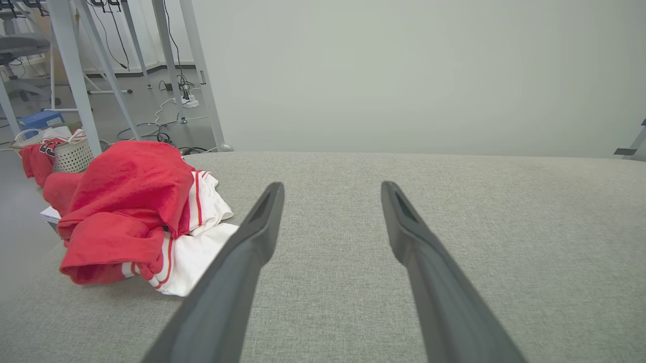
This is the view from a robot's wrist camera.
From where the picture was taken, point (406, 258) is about 8 cm away.
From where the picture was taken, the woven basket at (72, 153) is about 100 cm away.
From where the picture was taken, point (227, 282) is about 6 cm away.
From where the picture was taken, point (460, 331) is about 5 cm away.
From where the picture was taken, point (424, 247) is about 7 cm away.
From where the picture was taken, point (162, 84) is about 226 cm away.
